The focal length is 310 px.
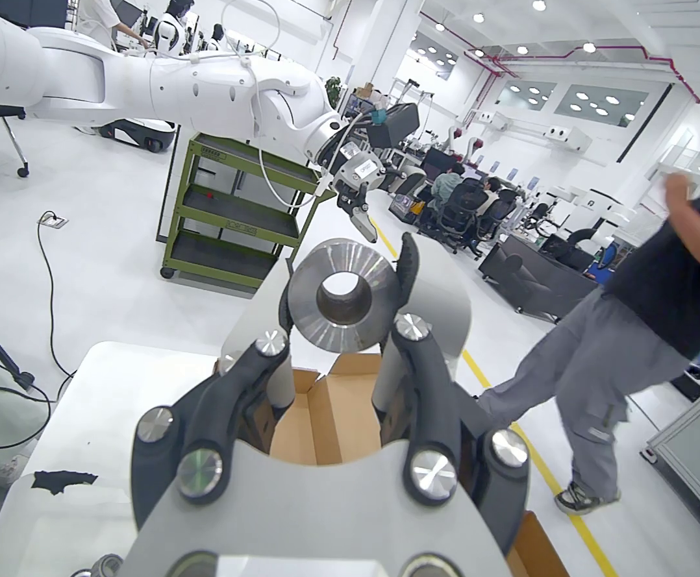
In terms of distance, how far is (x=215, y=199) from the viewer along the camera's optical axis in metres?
1.551

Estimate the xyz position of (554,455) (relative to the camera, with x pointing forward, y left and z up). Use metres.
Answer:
(1.796, -1.139, -0.934)

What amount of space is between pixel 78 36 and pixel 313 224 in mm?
2527

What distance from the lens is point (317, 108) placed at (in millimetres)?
421

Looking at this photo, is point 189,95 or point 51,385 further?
point 51,385

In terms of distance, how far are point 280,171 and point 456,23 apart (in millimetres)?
6177

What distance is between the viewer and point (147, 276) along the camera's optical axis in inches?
60.18

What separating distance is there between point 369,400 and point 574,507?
1.475 meters

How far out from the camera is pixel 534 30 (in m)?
4.499

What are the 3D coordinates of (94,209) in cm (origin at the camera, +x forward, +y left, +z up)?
(173.6, 156.6, 47.2)

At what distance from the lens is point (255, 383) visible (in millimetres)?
80

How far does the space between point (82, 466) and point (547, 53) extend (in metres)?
7.716

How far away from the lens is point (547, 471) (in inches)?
65.62

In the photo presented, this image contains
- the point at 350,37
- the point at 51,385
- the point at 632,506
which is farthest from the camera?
the point at 350,37

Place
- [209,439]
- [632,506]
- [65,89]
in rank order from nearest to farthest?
[209,439], [65,89], [632,506]

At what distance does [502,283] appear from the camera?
10.750 feet

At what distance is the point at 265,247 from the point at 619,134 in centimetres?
560.3

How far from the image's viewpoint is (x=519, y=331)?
292.8cm

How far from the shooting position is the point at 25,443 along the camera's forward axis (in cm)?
58.1

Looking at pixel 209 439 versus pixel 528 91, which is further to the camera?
pixel 528 91

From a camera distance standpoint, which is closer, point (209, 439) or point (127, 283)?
point (209, 439)

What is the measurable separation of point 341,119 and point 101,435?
598 millimetres

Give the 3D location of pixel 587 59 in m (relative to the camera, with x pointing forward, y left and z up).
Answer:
(4.741, -3.999, 3.808)
